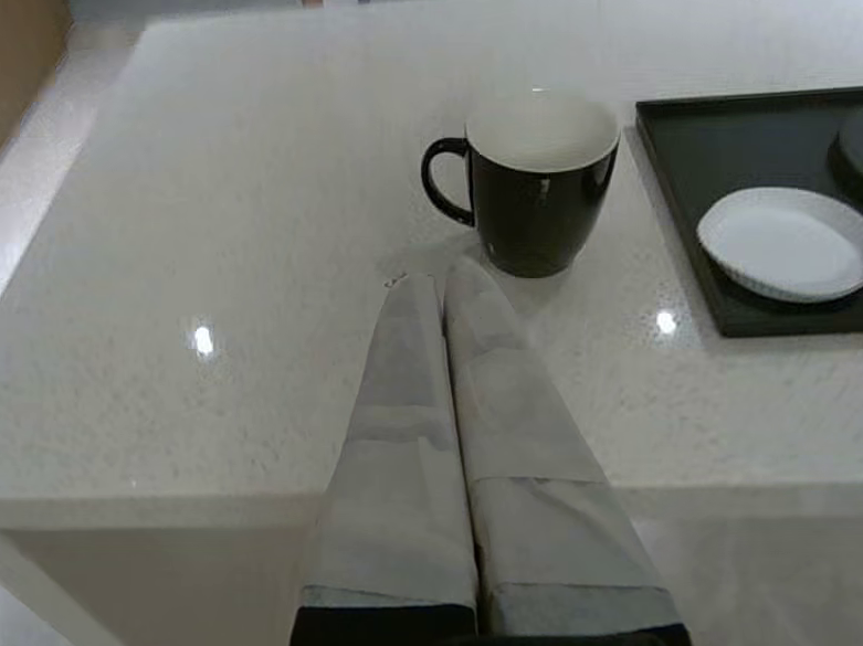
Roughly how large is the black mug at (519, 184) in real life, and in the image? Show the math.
True size ≈ 10.7 cm
Endpoints: (476, 228), (599, 105)
Apparent size = √((599 − 476)² + (228 − 105)²) = 174 px
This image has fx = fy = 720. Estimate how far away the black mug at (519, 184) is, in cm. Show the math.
Depth = focal length × true size ÷ apparent size = 720 × 10.7 ÷ 174 = 44.3 cm
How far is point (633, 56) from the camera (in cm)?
66.0
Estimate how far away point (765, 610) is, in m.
1.135
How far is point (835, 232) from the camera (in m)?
0.469
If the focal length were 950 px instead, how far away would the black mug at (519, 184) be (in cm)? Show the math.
Depth = focal length × true size ÷ apparent size = 950 × 10.7 ÷ 174 = 58.4 cm
